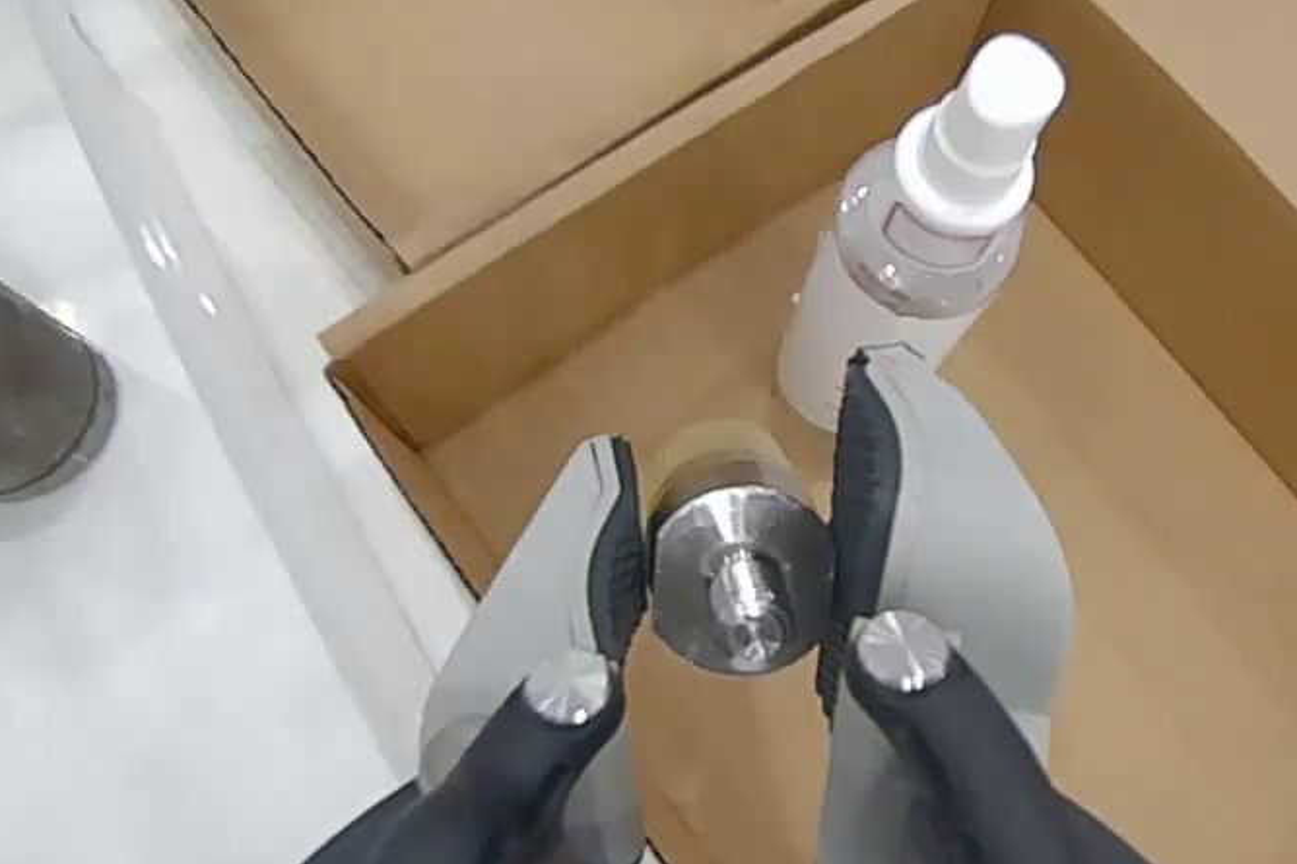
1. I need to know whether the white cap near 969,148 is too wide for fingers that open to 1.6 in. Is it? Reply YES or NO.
NO.
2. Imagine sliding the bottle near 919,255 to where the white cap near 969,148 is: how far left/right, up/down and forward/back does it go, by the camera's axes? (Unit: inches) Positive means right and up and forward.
0.2, 0.5, -0.9
